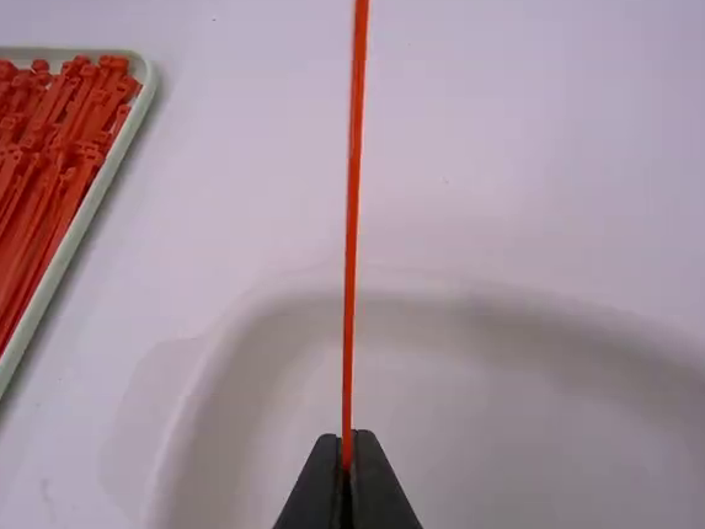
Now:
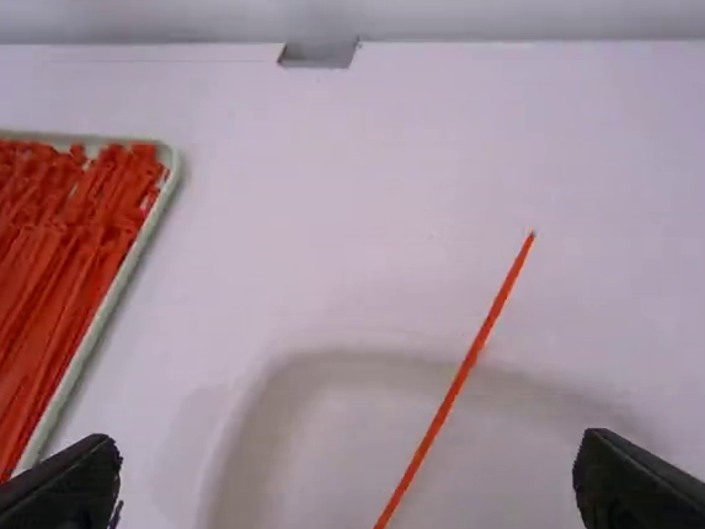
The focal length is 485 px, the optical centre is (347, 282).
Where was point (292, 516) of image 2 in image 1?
[279, 496]
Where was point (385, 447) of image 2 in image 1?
[395, 415]
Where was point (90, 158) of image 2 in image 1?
[54, 74]
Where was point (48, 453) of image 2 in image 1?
[3, 415]
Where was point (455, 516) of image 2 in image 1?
[482, 503]
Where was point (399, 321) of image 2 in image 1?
[414, 261]
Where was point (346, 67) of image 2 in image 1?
out of view
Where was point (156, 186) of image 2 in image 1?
[127, 105]
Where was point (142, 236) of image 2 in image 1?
[108, 164]
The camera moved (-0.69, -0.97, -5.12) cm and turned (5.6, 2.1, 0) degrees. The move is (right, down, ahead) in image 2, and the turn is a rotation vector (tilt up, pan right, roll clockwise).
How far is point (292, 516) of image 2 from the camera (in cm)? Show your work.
Same point in image 1: (279, 496)
Lens distortion: small
Without the rotation = (279, 496) rotated by (-5.6, -2.1, 0) degrees = (257, 557)
Parallax in y = 557 - 516 = 41 px
Pixels from centre = 557 - 282 = 275 px
Depth = (focal length × move down - pixels from centre × move ahead) / parallax = (485 × (-0.97) - 275 × (-5.12)) / 41 = (-470.45 - (-1408)) / 41 = 937.55 / 41 = 22.9 cm
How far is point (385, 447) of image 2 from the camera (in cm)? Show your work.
Same point in image 1: (395, 415)
Lens distortion: small
Without the rotation = (395, 415) rotated by (-5.6, -2.1, 0) degrees = (378, 467)
Parallax in y = 467 - 447 = 20 px
Pixels from centre = 467 - 282 = 185 px
Depth = (focal length × move down - pixels from centre × move ahead) / parallax = (485 × (-0.97) - 185 × (-5.12)) / 20 = (-470.45 - (-947.2)) / 20 = 476.75 / 20 = 23.8 cm
